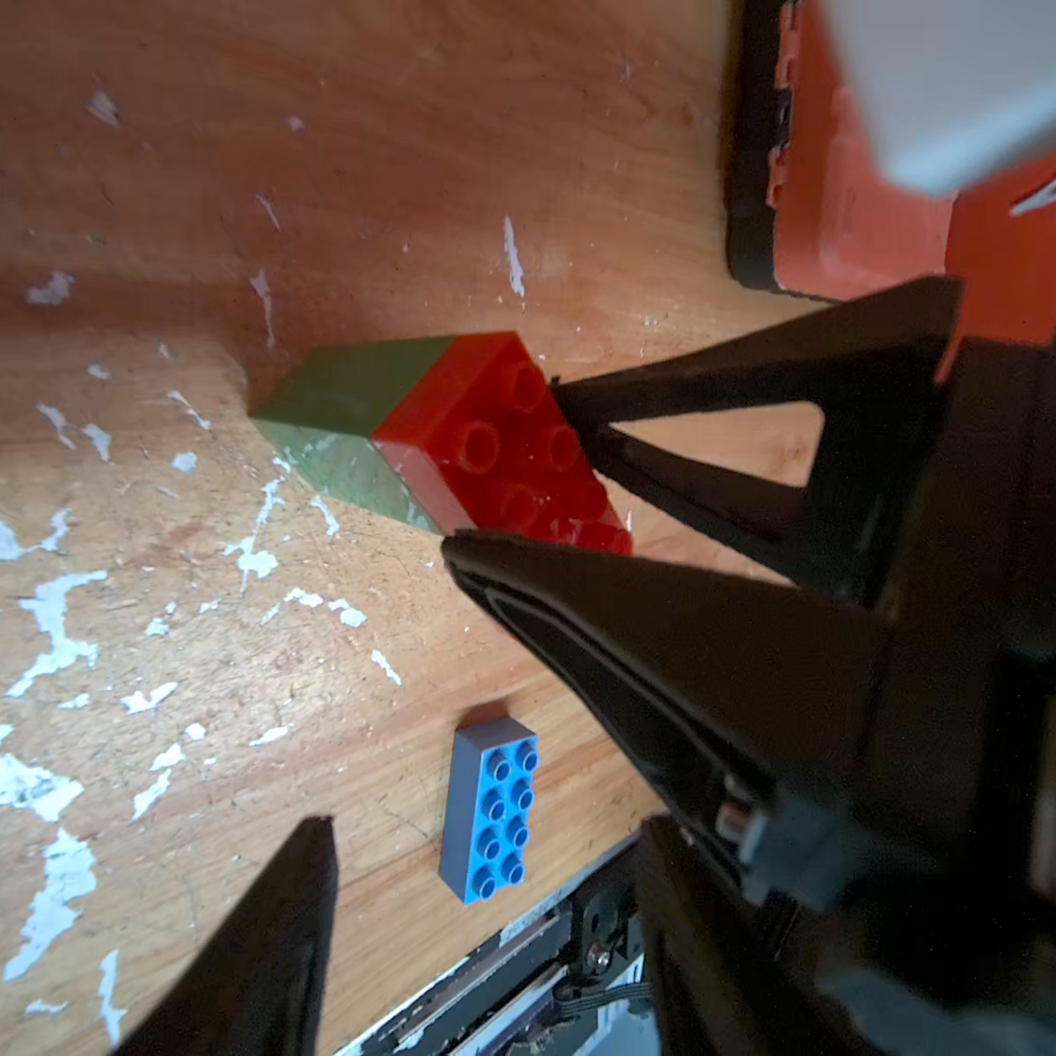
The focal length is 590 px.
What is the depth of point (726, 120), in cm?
30.7
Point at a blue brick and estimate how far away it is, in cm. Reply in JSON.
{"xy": [493, 767], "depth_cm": 23.7}
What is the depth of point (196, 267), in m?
0.164
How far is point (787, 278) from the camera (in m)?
0.307
